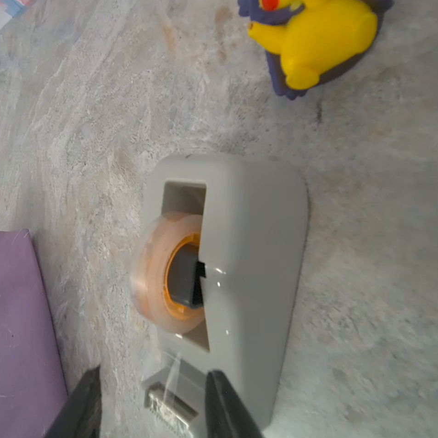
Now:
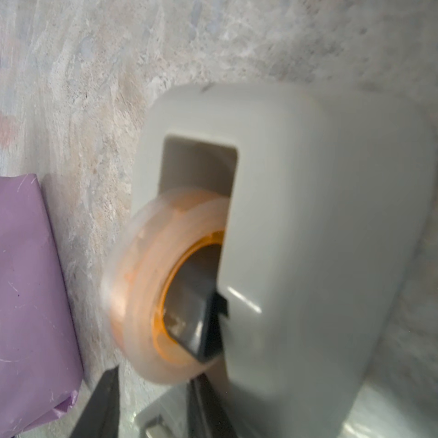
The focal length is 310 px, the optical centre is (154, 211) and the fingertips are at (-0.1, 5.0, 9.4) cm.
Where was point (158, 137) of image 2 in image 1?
[161, 182]
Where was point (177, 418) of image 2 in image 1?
[170, 375]
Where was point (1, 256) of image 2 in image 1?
out of view
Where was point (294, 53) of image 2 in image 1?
[233, 139]
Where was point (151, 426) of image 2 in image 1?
[154, 389]
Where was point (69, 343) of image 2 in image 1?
[58, 381]
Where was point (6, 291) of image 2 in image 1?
[1, 332]
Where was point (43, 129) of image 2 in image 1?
[39, 190]
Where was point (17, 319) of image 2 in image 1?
[12, 357]
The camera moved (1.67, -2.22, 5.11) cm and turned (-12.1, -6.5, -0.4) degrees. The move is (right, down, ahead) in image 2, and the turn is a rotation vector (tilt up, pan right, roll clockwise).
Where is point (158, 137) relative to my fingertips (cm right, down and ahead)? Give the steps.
Same point in image 1: (161, 182)
Lens distortion: small
With the camera's turn undone = (161, 182) rotated by (12.1, 6.5, 0.4) degrees = (198, 113)
Shift in x = 198 - 158 = 40 px
Pixels from centre = 198 - 154 = 44 px
Depth = (focal length · move right - pixels from centre · move ahead) / shift = (310 · 1.67 - 44 · 5.11) / 40 = (517.7 - 224.84) / 40 = 292.86 / 40 = 7.3 cm
Right of the camera = (x - centre x) · depth / focal length = (158 - 154) · 7.3 / 310 = 0.1 cm
Down from the camera = (y - centre y) · depth / focal length = (137 - 211) · 7.3 / 310 = -1.7 cm
Offset = (right, down, depth) - fingertips = (0.1, -1.7, 7.3) - (-0.1, 5.0, 9.4) = (0.2, -6.7, -2.1) cm
Would closing now pinch that exact spot? no
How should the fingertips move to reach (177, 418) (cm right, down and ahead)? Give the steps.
Same point in image 1: (170, 375)
Lens distortion: small
With the camera's turn undone = (170, 375) rotated by (12.1, 6.5, 0.4) degrees = (202, 300)
Shift in y = 300 - 418 = -118 px
Pixels from centre = 300 - 211 = 89 px
Depth = (focal length · move down - pixels from centre · move ahead) / shift = (310 · (-2.22) - 89 · 5.11) / (-118) = (-688.2 - 454.79) / (-118) = -1142.99 / (-118) = 9.7 cm
Right of the camera ≈ 0.7 cm
Down from the camera ≈ 6.1 cm
Offset = (right, down, depth) - fingertips = (0.7, 6.1, 9.7) - (-0.1, 5.0, 9.4) = (0.8, 1.1, 0.3) cm
Would closing now pinch that exact spot? maybe
